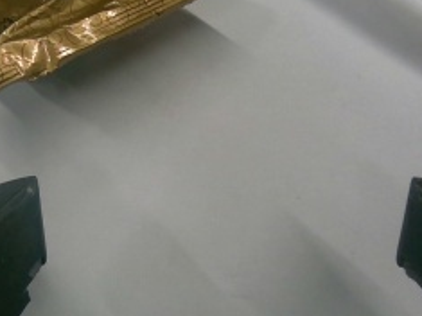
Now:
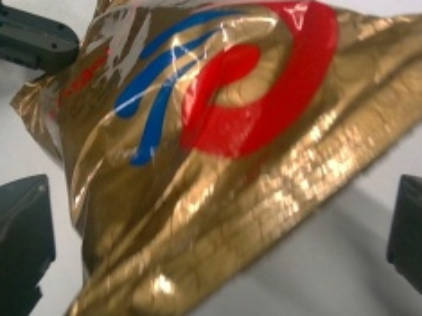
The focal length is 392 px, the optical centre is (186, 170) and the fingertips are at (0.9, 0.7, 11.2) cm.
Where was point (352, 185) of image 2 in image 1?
[178, 8]
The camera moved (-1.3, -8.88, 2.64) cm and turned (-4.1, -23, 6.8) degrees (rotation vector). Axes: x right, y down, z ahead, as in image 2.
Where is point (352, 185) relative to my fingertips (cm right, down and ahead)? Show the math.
Match in image 1: (178, 8)
Lens distortion: small
Without the rotation = (178, 8) rotated by (4.1, 23, -6.8) degrees = (321, -46)
Disparity in y = -46 - 185 = -231 px
Pixels from centre = -46 - 170 = -216 px
Depth = (focal length * move down - pixels from centre * move ahead) / disparity = (392 * (-8.88) - (-216) * 2.64) / (-231) = (-3480.96 - (-570.24)) / (-231) = -2910.72 / (-231) = 12.6 cm
Right of the camera = (x - centre x) * depth / focal length = (352 - 186) * 12.6 / 392 = 5.3 cm
Down from the camera = (y - centre y) * depth / focal length = (185 - 170) * 12.6 / 392 = 0.5 cm
From the fingertips = (right, down, depth) - fingertips = (5.3, 0.5, 12.6) - (0.9, 0.7, 11.2) = (4.4, -0.2, 1.4) cm
Is that point where the fingertips would close? maybe
